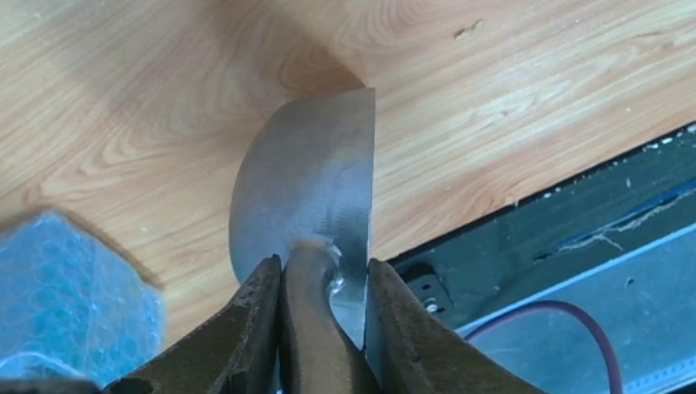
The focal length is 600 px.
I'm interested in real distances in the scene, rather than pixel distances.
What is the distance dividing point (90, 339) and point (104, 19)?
0.141m

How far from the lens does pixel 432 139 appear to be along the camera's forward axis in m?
0.309

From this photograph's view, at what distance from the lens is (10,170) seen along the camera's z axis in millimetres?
250

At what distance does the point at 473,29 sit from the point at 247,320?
0.661ft

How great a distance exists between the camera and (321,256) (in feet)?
0.449

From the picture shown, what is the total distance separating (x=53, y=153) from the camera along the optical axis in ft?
0.820

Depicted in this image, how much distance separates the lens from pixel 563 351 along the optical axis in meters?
0.567

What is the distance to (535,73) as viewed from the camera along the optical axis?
293mm

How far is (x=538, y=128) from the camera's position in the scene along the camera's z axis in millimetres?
325

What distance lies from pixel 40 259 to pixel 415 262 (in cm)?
22.5

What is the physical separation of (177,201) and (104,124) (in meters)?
0.059

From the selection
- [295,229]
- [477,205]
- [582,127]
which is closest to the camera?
[295,229]

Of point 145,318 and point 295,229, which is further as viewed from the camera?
point 145,318

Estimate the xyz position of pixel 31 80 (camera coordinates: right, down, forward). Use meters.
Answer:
(-0.121, -0.044, 0.222)

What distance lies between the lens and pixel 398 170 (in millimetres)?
319

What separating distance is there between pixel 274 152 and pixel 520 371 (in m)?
0.487

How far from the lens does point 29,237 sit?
0.866 feet

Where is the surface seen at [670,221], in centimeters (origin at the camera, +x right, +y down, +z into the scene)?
(23.4, 1.8, 43.6)

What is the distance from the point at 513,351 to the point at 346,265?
439 millimetres

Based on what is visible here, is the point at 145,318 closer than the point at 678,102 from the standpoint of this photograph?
Yes

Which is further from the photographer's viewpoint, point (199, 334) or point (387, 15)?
point (387, 15)

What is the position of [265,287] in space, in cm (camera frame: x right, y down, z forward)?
(-1.6, 1.8, 11.7)

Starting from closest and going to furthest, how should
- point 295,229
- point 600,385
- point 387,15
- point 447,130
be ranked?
point 295,229 < point 387,15 < point 447,130 < point 600,385
